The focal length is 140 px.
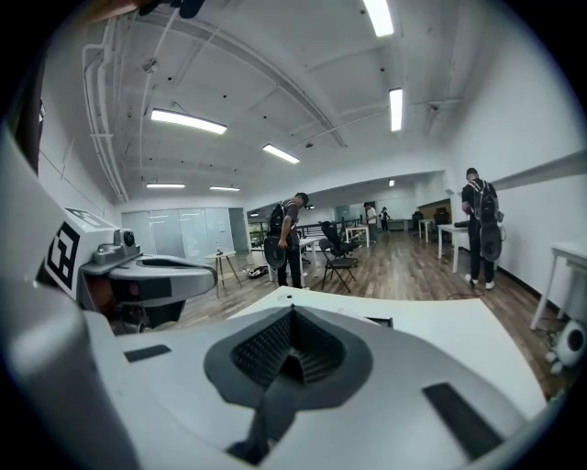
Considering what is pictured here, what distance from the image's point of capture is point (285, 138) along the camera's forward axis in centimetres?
339.5

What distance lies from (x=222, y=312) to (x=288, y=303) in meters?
1.737

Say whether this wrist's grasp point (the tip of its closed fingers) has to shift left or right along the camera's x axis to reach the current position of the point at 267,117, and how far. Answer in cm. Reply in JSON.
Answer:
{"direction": "left", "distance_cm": 62.1}

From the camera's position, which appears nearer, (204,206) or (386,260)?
(386,260)

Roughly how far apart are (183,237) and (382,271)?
612.0 cm

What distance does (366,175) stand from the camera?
11.677 feet

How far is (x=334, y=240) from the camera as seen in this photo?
268.4 cm

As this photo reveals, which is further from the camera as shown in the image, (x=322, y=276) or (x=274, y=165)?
(x=274, y=165)

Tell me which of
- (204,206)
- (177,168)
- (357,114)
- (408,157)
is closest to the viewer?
(357,114)

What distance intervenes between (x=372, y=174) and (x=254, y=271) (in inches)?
160.44

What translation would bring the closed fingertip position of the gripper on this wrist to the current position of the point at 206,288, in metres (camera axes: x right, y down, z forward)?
(-0.082, -0.002, 0.015)

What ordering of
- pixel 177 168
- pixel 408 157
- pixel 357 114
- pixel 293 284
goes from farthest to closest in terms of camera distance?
pixel 177 168, pixel 408 157, pixel 357 114, pixel 293 284

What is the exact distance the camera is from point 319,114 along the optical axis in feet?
7.717

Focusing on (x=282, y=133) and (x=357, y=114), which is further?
(x=282, y=133)

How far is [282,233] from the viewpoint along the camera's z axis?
5.329ft

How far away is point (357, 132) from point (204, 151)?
14.297 ft

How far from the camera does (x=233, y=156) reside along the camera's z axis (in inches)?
155.53

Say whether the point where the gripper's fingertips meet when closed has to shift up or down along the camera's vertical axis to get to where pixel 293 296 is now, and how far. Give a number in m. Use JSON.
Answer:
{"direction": "down", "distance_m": 0.191}

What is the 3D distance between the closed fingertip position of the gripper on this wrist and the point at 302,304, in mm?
423

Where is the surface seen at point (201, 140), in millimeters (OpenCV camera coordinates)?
(-2459, -2546, 2776)

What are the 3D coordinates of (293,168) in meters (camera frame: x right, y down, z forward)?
(-0.083, -2.592, 4.835)

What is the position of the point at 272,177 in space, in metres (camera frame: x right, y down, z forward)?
(-0.924, -2.494, 5.407)

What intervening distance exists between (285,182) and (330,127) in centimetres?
270.1

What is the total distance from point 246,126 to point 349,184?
10.600 feet

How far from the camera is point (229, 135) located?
2.896m

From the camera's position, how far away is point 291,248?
184.5cm

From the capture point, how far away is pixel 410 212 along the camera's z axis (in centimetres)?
447.9
